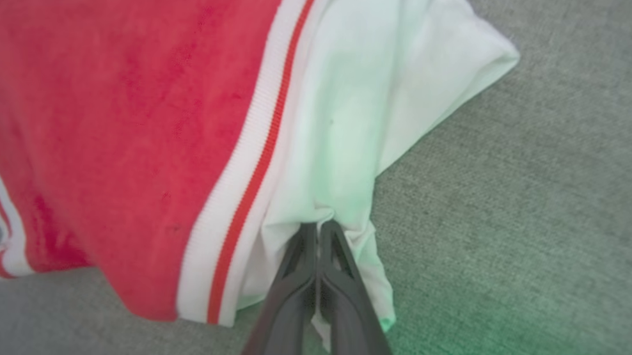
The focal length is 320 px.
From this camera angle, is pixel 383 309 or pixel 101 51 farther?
pixel 101 51

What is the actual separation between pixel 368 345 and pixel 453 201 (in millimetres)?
47

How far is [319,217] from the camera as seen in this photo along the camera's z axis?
8.3cm

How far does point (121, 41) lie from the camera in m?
0.108

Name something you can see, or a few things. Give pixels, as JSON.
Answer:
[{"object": "collar", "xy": [16, 251]}]

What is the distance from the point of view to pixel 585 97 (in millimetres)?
86

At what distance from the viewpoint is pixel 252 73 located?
9.7 centimetres

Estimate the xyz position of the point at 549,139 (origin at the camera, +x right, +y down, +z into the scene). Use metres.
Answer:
(0.064, -0.010, 0.086)

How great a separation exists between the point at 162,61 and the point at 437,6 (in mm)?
87

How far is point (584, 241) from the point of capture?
0.264 ft

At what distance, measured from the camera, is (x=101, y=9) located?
112 mm

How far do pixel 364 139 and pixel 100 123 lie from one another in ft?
0.291

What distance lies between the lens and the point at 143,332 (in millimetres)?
103

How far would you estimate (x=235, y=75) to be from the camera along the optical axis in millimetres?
98

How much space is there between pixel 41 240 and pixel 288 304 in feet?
0.321

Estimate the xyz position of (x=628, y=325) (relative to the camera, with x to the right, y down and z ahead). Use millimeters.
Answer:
(77, 36, 76)

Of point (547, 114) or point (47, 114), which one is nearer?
point (547, 114)
